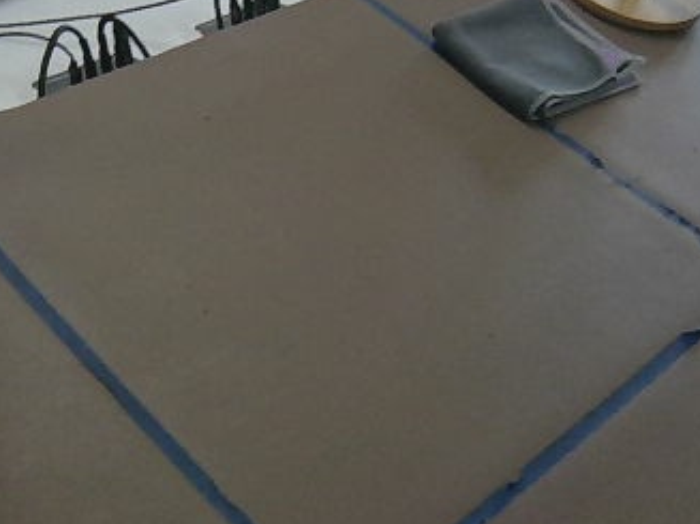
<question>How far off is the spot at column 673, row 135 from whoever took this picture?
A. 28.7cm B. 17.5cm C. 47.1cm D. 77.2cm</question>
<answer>D</answer>
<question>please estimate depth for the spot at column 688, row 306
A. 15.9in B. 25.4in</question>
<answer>B</answer>
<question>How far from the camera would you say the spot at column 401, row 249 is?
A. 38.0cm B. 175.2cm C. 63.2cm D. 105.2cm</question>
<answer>C</answer>
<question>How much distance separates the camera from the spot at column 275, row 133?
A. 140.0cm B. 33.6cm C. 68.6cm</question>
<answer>C</answer>
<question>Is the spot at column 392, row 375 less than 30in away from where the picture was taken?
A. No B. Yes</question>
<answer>B</answer>
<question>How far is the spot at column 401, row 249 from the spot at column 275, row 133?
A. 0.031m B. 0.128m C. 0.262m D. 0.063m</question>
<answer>B</answer>
